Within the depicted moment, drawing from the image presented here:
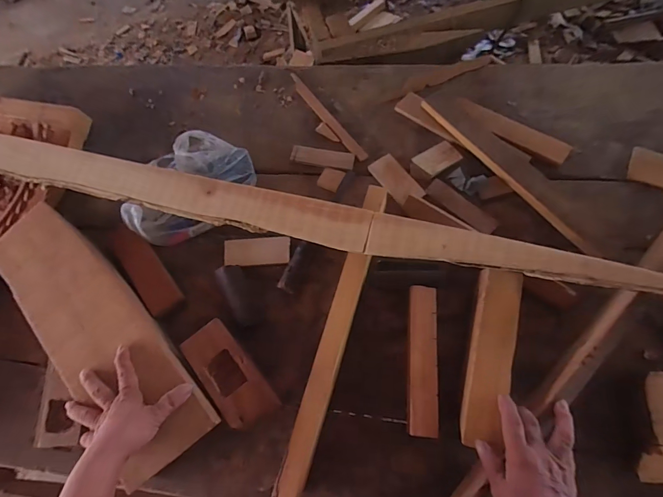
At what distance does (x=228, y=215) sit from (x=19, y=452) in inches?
17.73

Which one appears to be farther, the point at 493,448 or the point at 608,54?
the point at 608,54

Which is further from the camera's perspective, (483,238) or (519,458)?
(483,238)

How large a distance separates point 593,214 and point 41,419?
0.89 m

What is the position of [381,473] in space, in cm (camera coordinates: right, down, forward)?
(6.8, 30.3, 51.2)

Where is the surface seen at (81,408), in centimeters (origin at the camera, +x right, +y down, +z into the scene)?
(-32.1, 20.5, 48.8)

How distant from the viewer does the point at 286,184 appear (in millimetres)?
683

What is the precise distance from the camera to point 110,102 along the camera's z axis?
0.81m

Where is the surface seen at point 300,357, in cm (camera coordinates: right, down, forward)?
(-4.6, 16.4, 57.2)

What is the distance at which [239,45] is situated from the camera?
2.08m

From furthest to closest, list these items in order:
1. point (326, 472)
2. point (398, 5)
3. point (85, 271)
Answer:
point (398, 5) > point (85, 271) > point (326, 472)

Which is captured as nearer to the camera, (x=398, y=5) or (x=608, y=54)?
(x=608, y=54)

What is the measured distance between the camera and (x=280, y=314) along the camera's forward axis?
0.58 meters

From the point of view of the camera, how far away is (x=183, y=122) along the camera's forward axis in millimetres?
783

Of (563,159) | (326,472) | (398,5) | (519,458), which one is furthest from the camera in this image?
(398,5)

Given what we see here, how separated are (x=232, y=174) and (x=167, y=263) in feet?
0.63

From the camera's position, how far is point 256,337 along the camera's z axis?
1.881 ft

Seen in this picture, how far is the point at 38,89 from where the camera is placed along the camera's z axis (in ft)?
2.84

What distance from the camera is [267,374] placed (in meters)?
0.57

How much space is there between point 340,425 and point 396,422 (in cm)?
7.8

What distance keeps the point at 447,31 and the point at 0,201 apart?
101.5 centimetres

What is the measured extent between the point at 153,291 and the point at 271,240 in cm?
20.6

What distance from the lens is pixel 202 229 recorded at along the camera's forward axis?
0.66 meters
